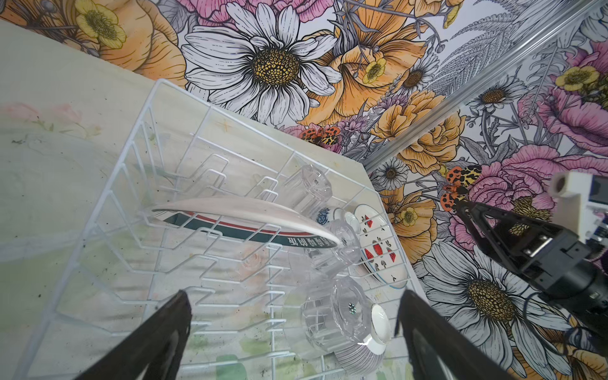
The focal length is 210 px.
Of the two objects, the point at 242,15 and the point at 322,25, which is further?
the point at 322,25

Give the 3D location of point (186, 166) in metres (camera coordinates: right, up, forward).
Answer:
(-0.176, 0.024, 0.343)

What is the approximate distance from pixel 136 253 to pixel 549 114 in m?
0.925

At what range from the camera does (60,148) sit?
0.249 meters

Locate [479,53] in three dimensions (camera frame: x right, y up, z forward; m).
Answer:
(0.507, 0.334, 0.587)

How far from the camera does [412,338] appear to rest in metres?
0.088

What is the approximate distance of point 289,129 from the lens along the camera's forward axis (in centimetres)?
62.2

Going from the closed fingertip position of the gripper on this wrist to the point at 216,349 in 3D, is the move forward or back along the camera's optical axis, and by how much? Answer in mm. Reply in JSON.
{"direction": "forward", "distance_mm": 151}

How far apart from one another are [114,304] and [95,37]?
38.0cm

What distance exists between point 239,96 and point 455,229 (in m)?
0.728

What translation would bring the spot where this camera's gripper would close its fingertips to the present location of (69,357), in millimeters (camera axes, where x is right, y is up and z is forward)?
(-190, -87, 85)

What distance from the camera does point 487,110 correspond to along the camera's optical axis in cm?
64.5

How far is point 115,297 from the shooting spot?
21.3 cm

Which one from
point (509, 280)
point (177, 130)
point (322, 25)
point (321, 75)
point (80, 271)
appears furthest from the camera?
point (509, 280)

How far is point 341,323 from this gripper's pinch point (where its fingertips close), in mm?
181

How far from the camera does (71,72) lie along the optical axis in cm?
30.2

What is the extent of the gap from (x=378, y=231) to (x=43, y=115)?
0.661 meters

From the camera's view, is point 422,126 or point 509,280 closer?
point 509,280

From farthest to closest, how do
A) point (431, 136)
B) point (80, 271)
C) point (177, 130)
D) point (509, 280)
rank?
point (431, 136) → point (509, 280) → point (177, 130) → point (80, 271)

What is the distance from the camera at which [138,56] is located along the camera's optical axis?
14.78 inches

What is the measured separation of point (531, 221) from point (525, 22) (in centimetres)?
60.3

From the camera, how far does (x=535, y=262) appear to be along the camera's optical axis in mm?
243

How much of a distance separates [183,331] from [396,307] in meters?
0.555

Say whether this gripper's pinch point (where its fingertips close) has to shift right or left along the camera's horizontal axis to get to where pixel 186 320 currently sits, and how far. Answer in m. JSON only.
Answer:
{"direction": "left", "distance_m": 0.045}

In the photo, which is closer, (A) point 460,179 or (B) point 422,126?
(A) point 460,179

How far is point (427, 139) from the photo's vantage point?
758 millimetres

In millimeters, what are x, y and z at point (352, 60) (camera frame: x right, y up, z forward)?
(131, 267, 496)
